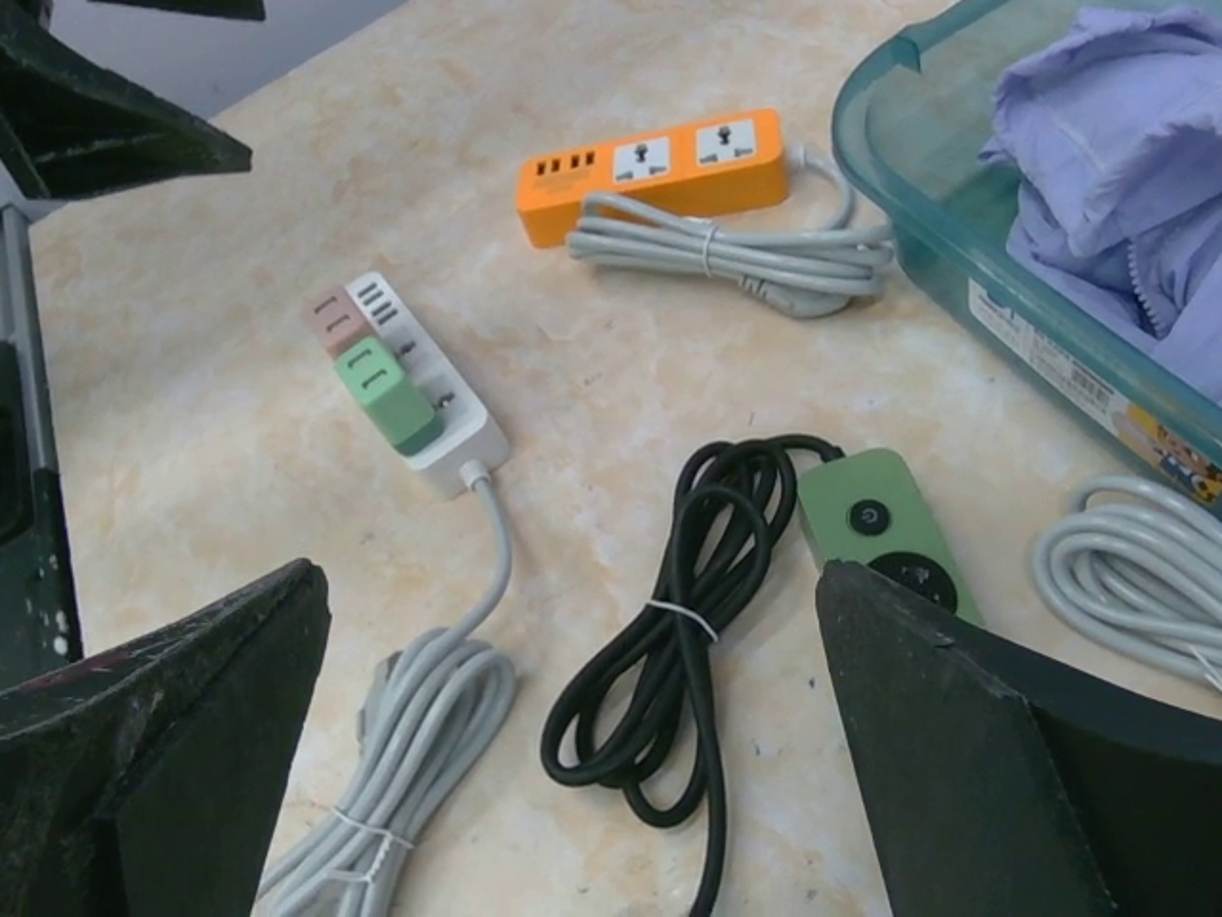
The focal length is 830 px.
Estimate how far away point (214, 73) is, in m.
0.75
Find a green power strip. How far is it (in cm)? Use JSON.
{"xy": [865, 514], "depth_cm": 32.8}
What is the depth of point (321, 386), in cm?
50.1
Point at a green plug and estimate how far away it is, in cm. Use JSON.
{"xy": [394, 402], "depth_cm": 38.0}
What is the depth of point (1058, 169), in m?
0.36
